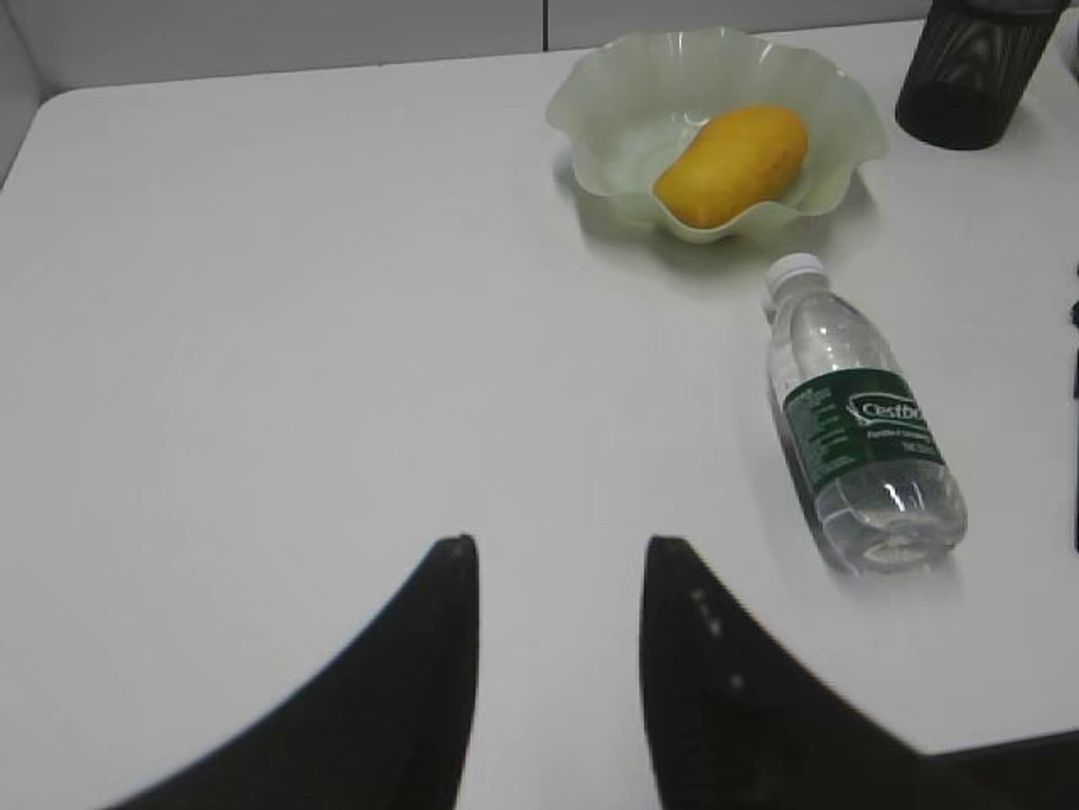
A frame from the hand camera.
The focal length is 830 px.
How far into the scene is the mango, counting from the camera?
[1] 197.3 cm
[2] 50.2 cm
[3] 25.3 cm
[4] 99.6 cm
=> [2] 50.2 cm
Give me the width of the bottle, please.
[1] 3.9 cm
[2] 5.7 cm
=> [2] 5.7 cm
Whats the length of the bottle
[1] 27.4 cm
[2] 17.7 cm
=> [2] 17.7 cm
